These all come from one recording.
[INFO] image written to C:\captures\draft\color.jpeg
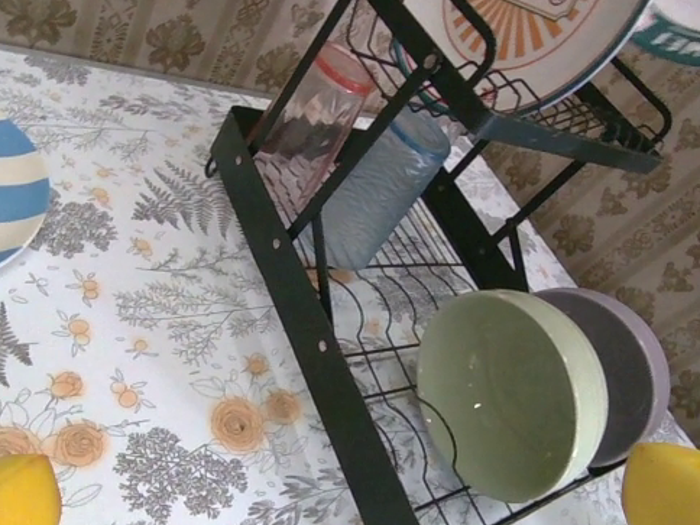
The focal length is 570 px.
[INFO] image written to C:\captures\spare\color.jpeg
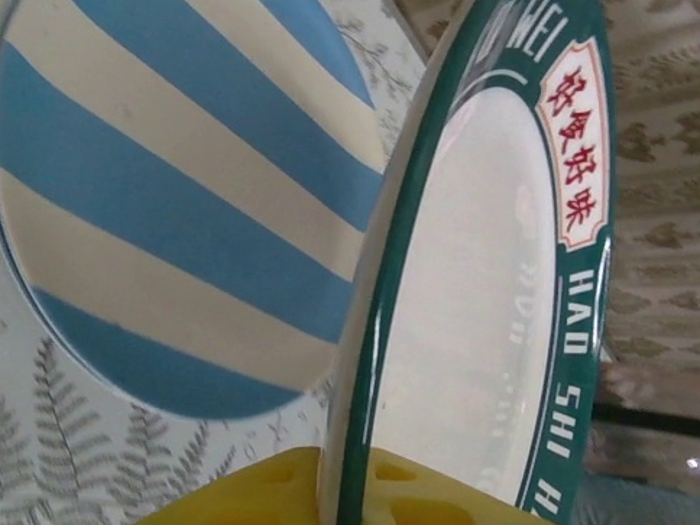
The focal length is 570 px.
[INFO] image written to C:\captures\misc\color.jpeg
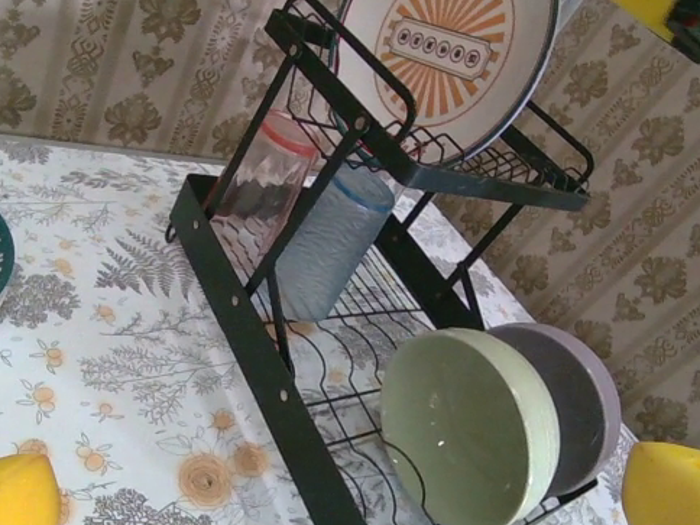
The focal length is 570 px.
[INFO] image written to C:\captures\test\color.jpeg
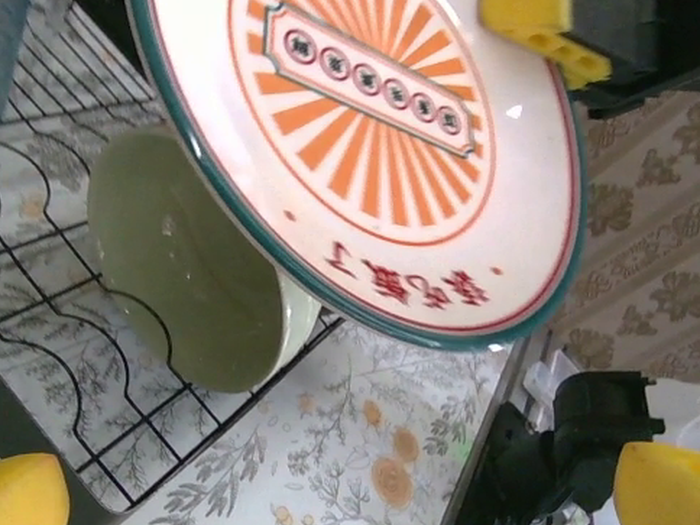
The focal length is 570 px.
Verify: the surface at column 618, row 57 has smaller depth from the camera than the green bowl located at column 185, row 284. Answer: yes
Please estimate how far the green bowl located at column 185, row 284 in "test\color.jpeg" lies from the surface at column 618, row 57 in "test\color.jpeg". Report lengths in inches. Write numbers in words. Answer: ten inches
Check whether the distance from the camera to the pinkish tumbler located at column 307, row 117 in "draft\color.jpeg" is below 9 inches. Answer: no
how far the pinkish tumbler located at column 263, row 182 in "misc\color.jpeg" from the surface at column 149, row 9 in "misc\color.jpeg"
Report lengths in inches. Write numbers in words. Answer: ten inches
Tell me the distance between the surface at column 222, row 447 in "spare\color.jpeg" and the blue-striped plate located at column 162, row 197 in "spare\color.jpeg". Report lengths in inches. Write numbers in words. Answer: four inches
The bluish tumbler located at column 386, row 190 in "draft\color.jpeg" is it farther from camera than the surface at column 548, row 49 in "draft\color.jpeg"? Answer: yes
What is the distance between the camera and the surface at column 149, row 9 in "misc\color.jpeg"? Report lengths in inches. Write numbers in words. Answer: twenty-three inches
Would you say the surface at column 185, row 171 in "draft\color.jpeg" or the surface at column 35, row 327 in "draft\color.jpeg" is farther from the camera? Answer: the surface at column 185, row 171 in "draft\color.jpeg"
